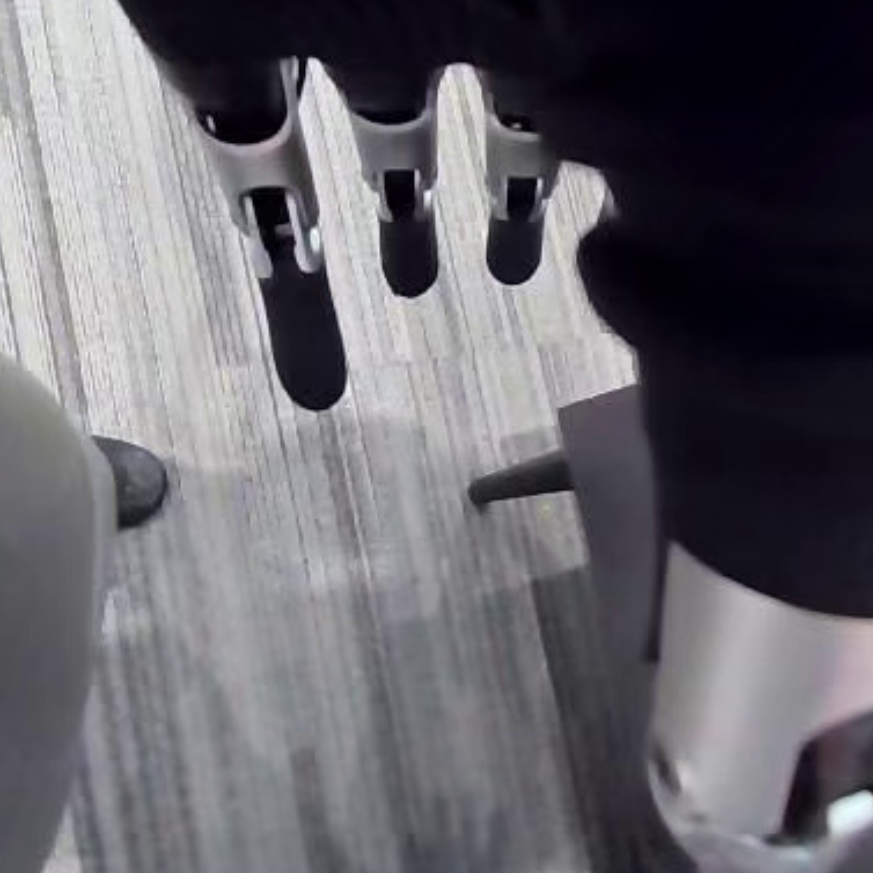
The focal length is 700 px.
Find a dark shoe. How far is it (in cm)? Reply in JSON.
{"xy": [142, 480], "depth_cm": 51.4}
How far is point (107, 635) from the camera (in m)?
0.52
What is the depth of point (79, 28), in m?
0.57
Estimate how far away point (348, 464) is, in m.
0.61
